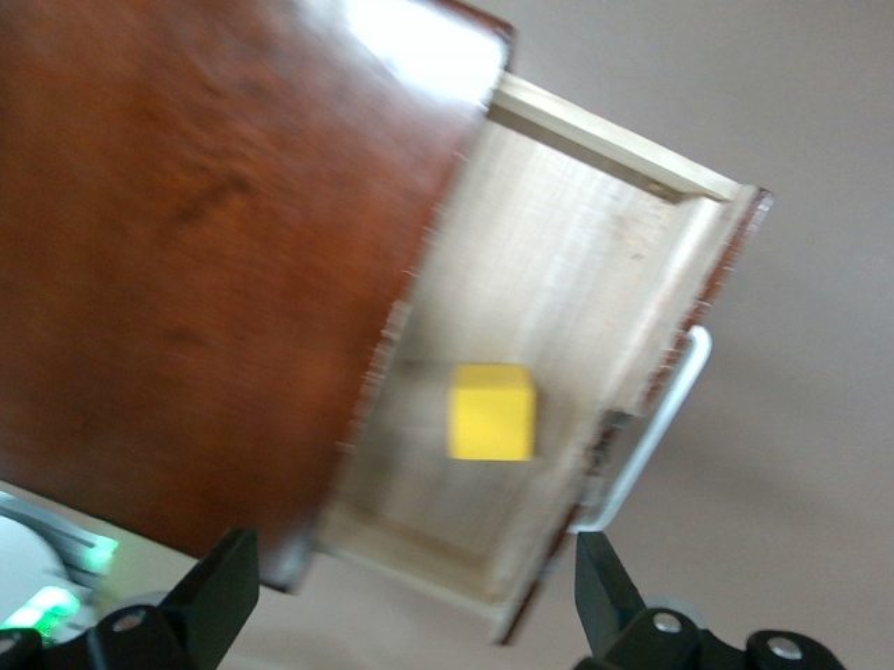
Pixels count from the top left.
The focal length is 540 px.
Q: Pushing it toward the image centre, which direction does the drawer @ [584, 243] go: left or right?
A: left
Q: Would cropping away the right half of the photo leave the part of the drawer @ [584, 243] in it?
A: no
